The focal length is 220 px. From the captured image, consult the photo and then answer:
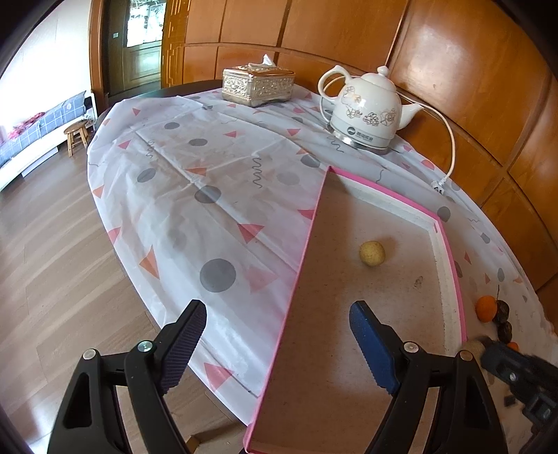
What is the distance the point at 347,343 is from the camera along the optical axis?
0.15m

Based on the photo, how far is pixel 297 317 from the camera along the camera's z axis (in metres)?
0.16

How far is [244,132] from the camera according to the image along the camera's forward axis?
34.0 centimetres

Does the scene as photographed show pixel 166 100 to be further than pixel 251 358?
Yes

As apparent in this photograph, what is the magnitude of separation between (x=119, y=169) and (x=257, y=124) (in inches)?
10.55

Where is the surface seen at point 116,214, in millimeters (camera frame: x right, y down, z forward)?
(-197, -35, 206)

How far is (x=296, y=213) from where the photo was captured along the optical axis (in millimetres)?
234

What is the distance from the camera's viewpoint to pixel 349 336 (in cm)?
15.6

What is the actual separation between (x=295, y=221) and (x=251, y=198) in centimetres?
5.6

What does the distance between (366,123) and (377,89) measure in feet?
0.26

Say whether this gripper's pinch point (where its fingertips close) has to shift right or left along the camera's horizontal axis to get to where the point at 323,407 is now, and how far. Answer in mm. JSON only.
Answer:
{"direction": "right", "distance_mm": 33}

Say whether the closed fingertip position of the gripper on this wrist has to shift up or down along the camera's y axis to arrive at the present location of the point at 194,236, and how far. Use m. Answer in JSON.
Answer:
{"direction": "up", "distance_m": 0.041}

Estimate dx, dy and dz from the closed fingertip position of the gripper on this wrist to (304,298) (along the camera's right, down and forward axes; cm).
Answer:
(2.3, 1.1, 4.0)

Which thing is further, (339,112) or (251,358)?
(339,112)

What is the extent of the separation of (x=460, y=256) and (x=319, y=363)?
0.30 meters

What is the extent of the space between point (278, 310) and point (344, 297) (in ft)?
0.20

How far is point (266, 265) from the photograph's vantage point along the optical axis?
0.19 metres

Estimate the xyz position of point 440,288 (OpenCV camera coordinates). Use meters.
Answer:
(0.200, 0.056, 0.204)

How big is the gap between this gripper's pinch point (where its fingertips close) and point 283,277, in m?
0.05

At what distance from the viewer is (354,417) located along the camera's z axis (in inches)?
4.50

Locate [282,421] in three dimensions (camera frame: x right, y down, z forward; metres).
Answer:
(0.004, 0.121, 0.109)

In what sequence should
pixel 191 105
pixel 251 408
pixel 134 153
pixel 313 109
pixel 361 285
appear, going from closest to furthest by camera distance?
1. pixel 251 408
2. pixel 361 285
3. pixel 134 153
4. pixel 191 105
5. pixel 313 109

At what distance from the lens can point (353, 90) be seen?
32.8 cm

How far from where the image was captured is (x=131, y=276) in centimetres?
18.2

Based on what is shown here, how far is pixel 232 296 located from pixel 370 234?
6.60 inches

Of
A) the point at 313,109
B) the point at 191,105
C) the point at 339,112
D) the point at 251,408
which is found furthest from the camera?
the point at 313,109

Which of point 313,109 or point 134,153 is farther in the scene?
point 313,109
